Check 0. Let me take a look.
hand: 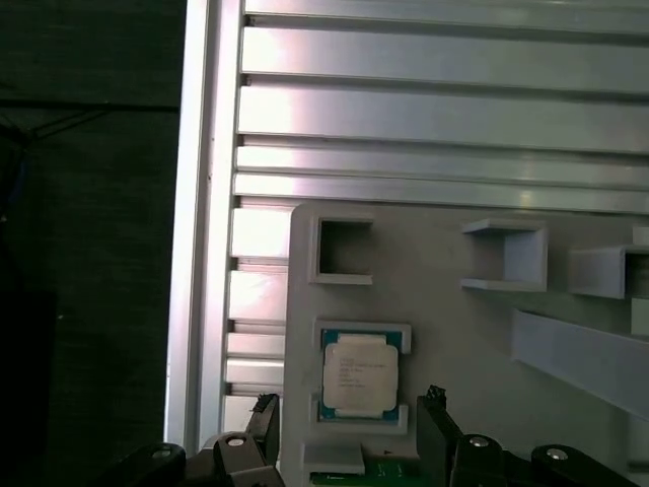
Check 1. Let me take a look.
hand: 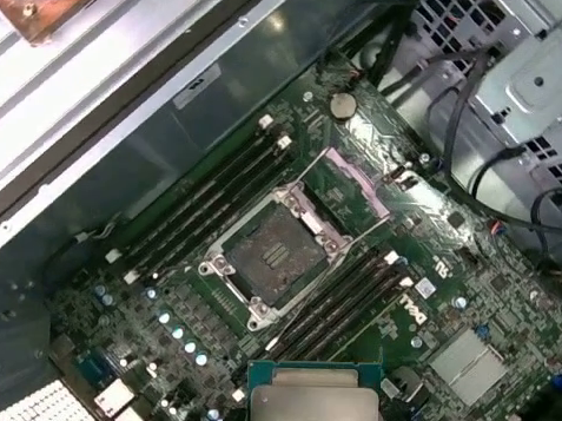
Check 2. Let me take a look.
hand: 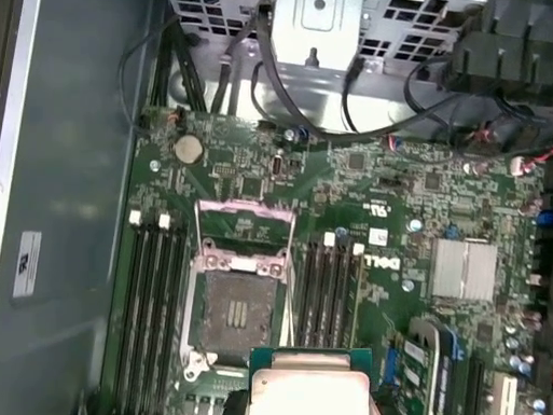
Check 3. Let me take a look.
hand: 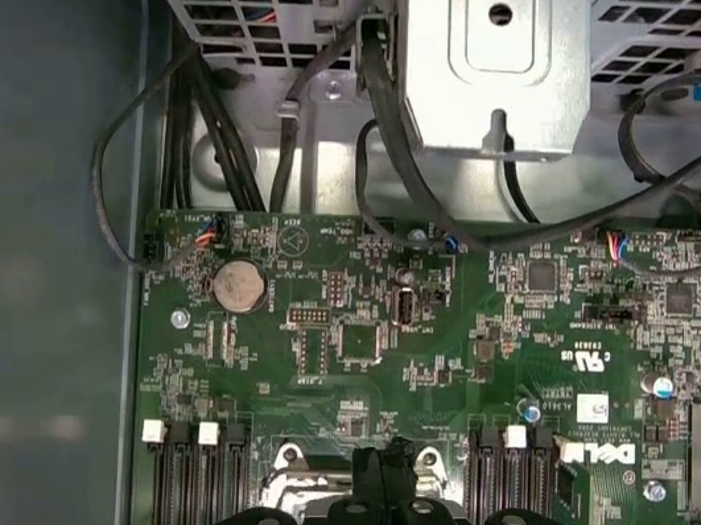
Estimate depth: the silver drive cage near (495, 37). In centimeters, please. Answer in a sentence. Its depth is about 13.4 cm.
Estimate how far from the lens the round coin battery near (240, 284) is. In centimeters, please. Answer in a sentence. I'd say 20.6 cm.
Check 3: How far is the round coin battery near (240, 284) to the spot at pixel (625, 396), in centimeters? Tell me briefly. Somewhere around 16.3 cm.
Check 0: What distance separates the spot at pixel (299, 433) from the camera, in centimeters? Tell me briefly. Estimated at 24.7 cm.
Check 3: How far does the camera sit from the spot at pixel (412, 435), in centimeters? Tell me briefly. Close to 21.3 cm.
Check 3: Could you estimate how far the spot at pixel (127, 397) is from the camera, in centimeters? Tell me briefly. 20.5 cm from the camera.
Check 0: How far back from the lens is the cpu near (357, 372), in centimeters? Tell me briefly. Estimated at 23.4 cm.
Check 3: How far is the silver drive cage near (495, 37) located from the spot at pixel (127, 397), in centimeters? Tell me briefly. Around 18.2 cm, point to point.
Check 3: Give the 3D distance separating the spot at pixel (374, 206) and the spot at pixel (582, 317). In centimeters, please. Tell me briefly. roughly 9.8 cm
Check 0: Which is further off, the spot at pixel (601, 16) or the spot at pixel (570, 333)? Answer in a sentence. It's the spot at pixel (601, 16).
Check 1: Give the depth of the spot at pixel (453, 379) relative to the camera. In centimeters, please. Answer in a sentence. It's roughly 33.6 cm from the lens.
